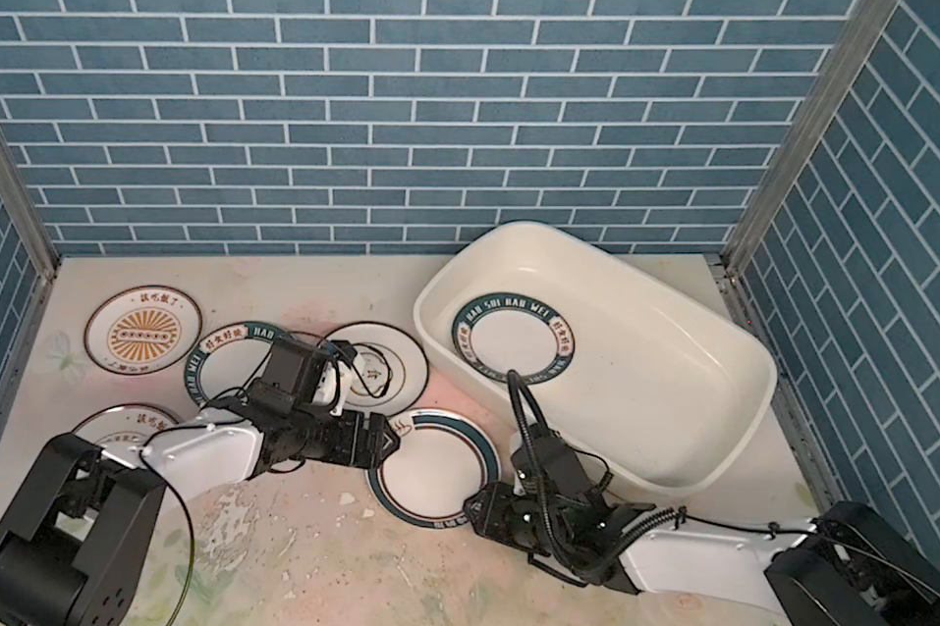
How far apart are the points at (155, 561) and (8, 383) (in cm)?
43.0
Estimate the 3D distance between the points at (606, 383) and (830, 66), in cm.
53.0
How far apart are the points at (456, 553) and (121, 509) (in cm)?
53.1
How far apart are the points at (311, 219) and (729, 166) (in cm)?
66.9
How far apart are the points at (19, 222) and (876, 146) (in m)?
1.26
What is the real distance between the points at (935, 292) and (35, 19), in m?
1.16
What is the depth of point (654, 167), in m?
1.14
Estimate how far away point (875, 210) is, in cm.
93.8
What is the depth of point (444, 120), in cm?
106.0
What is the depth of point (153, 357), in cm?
109.4
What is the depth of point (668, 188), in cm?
116.4
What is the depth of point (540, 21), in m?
0.95
